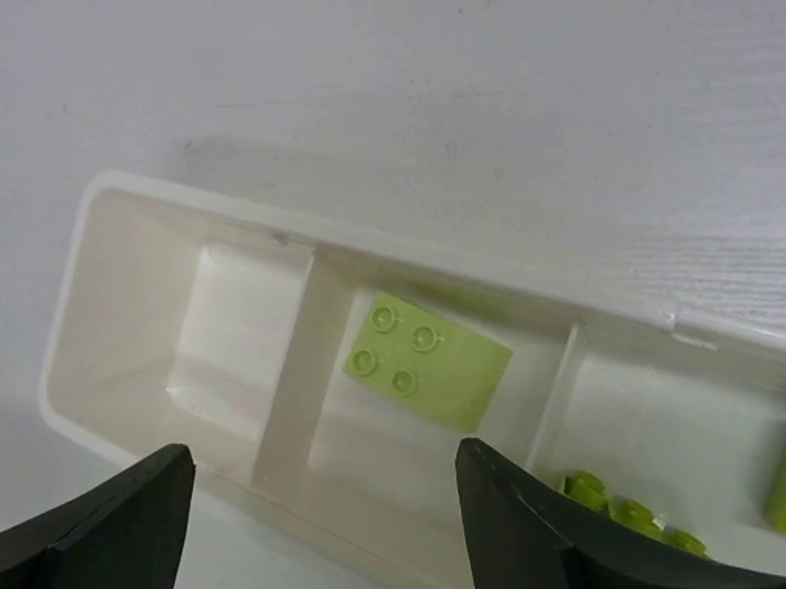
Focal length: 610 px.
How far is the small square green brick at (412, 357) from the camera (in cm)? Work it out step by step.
True size ≈ 4.9 cm
Edge pixels: (360, 334), (492, 394)
Size in the image = √((492 − 360)² + (394 − 334)²) = 145 px
Distance = focal length × true size / size in the image = 610 × 4.9 / 145 = 20.6 cm
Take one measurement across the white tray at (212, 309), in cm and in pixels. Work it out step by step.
True size ≈ 24.4 cm
Edge pixels: (50, 338), (760, 509)
Size in the image = √((760 − 50)² + (509 − 338)²) = 730 px
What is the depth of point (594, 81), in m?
0.202
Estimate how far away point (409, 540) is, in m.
0.216
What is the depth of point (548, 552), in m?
0.081
